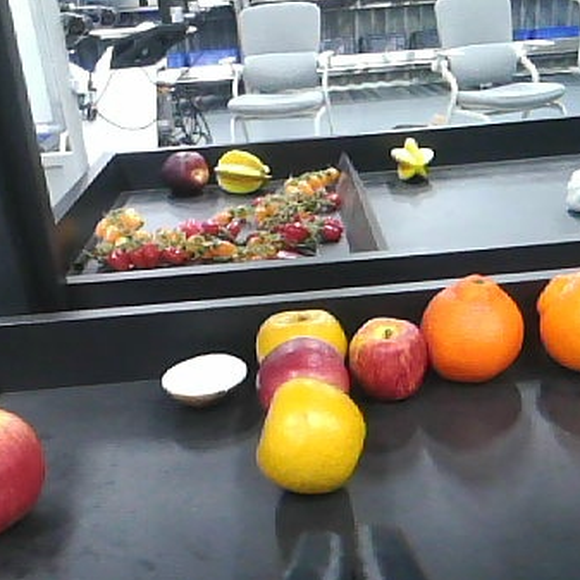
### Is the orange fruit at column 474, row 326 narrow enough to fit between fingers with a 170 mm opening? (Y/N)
Y

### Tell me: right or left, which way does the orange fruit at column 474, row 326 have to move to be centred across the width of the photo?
left

